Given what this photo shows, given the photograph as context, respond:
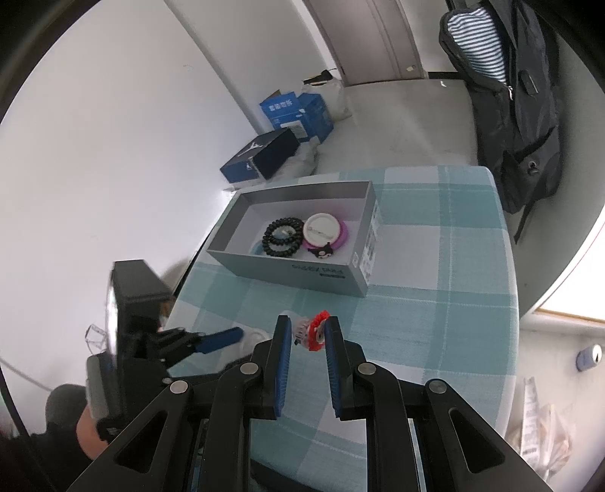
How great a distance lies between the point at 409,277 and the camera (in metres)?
0.209

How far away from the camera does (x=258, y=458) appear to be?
0.163 metres

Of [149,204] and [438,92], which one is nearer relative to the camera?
[149,204]

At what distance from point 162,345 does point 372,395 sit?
0.211 meters

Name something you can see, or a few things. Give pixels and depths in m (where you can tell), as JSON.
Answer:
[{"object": "grey box", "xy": [302, 274], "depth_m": 0.215}, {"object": "small red-and-clear clip", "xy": [310, 334]}]

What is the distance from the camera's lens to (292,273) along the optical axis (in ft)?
0.736

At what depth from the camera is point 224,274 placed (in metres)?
0.322

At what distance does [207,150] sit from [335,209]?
3.376 feet

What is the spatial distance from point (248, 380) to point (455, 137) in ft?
4.282

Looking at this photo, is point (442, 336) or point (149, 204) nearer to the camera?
point (442, 336)

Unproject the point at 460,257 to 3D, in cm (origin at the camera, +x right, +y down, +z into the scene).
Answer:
(14.8, -0.5, 19.3)

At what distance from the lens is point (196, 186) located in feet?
3.235

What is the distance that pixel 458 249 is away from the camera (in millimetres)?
199

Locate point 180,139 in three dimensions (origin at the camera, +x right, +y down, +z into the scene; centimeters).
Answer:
(-59.8, -57.3, 85.6)

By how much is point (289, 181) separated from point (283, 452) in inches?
14.97

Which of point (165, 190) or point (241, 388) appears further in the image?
point (165, 190)

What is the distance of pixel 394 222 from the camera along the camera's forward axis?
9.80 inches

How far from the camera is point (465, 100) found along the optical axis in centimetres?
104.7
